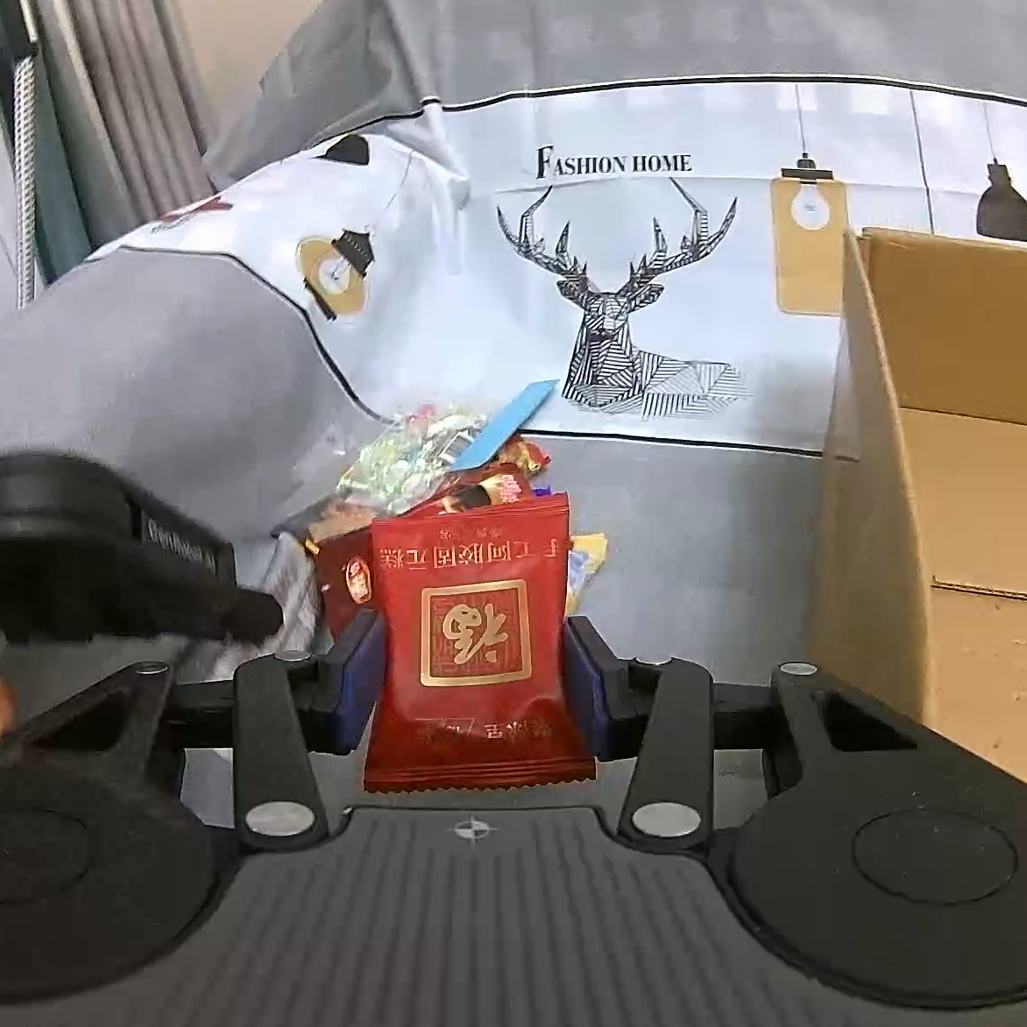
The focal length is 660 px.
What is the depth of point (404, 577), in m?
0.14
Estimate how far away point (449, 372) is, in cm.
46.5
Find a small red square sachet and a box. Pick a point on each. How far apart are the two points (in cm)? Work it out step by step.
Small red square sachet: pixel (472, 712), depth ≈ 13.1 cm
Box: pixel (998, 585), depth ≈ 21.5 cm
Offset in the image plane ≈ 22.8 cm
Depth offset = 21.5 - 13.1 = 8.4 cm
Straight-line distance = sqrt(offset in the image plane^2 + depth offset^2) = sqrt(22.8^2 + 8.4^2) = 24.3 cm
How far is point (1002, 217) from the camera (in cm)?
34.3
